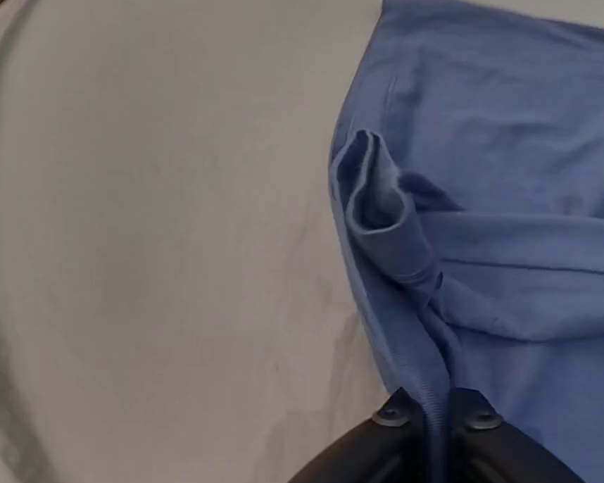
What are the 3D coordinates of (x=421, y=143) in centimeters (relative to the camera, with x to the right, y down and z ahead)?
(6.0, -5.1, 19.7)

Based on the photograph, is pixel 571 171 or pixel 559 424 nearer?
pixel 559 424

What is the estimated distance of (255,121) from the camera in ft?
0.773

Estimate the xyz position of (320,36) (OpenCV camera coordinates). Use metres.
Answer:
(0.006, -0.148, 0.273)

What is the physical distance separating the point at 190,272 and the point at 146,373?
51mm

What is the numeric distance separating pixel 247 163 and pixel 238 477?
0.152m

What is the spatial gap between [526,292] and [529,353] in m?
0.025

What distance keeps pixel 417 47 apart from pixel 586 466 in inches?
10.16

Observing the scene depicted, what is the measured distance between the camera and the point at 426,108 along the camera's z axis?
8.26 inches

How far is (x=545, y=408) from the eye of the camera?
123 millimetres

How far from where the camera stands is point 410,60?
0.769 ft

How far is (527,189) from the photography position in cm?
16.7

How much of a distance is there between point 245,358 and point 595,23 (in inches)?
14.17

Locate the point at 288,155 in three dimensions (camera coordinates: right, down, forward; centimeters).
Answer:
(-0.8, -4.5, 21.6)

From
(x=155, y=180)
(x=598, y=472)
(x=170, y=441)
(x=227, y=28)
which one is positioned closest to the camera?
(x=598, y=472)

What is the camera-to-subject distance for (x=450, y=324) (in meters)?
0.145

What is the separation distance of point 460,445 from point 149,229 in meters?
0.184

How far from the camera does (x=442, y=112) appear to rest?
8.11 inches

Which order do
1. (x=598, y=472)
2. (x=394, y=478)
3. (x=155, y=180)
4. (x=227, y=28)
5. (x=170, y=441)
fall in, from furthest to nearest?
(x=227, y=28), (x=155, y=180), (x=170, y=441), (x=598, y=472), (x=394, y=478)

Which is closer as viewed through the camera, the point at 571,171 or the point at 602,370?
the point at 602,370

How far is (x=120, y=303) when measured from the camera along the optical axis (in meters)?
0.192

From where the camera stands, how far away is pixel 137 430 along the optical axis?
0.160 m

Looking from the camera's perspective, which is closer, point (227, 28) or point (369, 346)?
point (369, 346)
